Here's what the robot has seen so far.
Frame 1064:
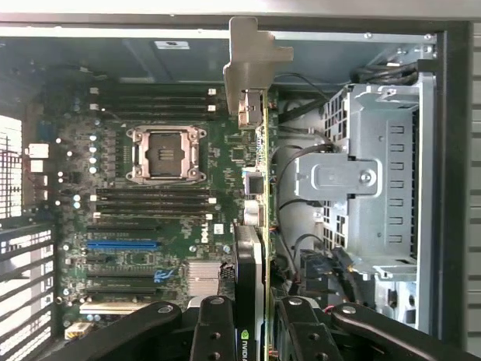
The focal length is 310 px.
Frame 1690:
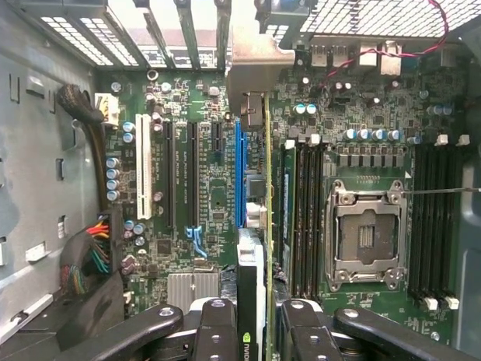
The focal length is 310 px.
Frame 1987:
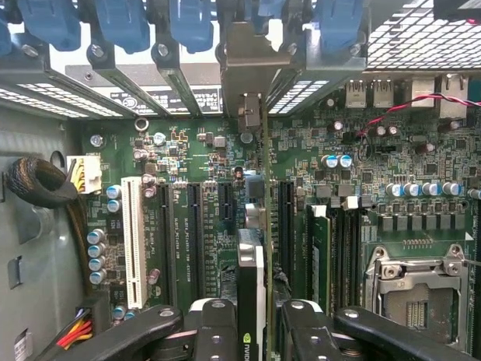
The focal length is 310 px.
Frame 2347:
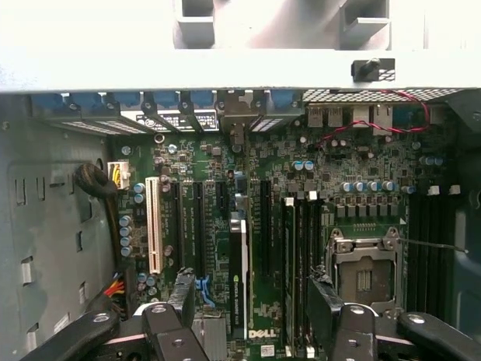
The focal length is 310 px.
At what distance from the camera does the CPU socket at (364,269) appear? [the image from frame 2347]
293mm
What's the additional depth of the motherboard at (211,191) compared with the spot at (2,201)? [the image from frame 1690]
122mm
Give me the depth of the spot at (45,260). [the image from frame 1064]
368mm
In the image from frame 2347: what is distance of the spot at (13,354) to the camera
148mm
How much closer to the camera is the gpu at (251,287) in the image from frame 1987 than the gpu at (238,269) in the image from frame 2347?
87mm
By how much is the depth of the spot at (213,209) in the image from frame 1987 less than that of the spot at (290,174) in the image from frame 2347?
75mm
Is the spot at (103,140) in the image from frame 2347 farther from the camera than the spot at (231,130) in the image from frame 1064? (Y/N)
N
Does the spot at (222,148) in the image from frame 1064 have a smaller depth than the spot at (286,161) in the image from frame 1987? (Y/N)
N
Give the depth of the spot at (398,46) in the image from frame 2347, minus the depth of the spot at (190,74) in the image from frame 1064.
-61mm
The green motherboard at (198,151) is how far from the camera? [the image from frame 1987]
207mm
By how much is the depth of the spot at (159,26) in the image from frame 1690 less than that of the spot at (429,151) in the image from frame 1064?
74mm
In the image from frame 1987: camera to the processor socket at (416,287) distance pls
217mm
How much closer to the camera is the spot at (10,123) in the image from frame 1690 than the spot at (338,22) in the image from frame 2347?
143mm
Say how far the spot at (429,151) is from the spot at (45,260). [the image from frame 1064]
429mm
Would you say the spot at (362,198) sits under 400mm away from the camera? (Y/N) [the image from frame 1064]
Y
